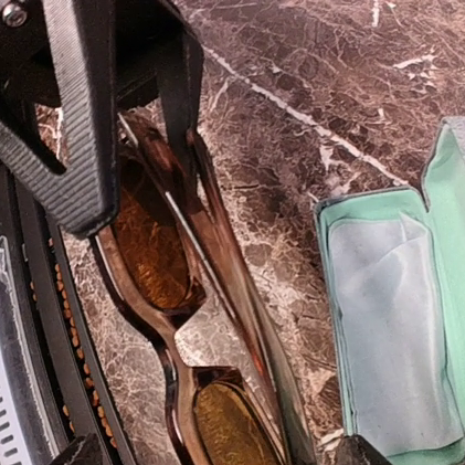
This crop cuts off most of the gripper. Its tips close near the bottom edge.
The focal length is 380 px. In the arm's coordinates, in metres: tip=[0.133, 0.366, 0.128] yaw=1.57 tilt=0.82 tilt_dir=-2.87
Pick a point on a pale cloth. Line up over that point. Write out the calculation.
Pale cloth: at (393, 330)
Where the gripper would land: (218, 458)
Gap right in the image ≈ 0.068 m
Gap up in the image ≈ 0.047 m
Image right, in the arm's axes = (cos(yaw), sin(yaw)) = (cos(1.57), sin(1.57)) = (0.001, 1.000)
Image up, in the arm's axes = (-sin(yaw), cos(yaw)) = (-1.000, 0.001)
Move = gap right × image right + gap up × image up = 0.068 × (0.001, 1.000) + 0.047 × (-1.000, 0.001) = (-0.047, 0.068) m
Goal = tip + move = (0.133, 0.366) + (-0.047, 0.068) = (0.086, 0.434) m
Distance to move = √((-0.047)² + 0.068²) = 0.083 m
Lined up before the move (within 0.02 m)? 0.083 ≥ 0.02, so no
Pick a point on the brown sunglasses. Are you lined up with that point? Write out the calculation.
Brown sunglasses: at (150, 250)
Where the gripper would land: (218, 458)
Gap right in the image ≈ -0.014 m
Gap up in the image ≈ 0.056 m
Image right, in the arm's axes = (cos(yaw), sin(yaw)) = (cos(1.57), sin(1.57)) = (0.001, 1.000)
Image up, in the arm's axes = (-sin(yaw), cos(yaw)) = (-1.000, 0.001)
Move = gap right × image right + gap up × image up = -0.014 × (0.001, 1.000) + 0.056 × (-1.000, 0.001) = (-0.056, -0.014) m
Goal = tip + move = (0.133, 0.366) + (-0.056, -0.014) = (0.077, 0.352) m
Distance to move = √((-0.056)² + (-0.014)²) = 0.058 m
Lined up (within 0.02 m)? 0.058 ≥ 0.02, so no
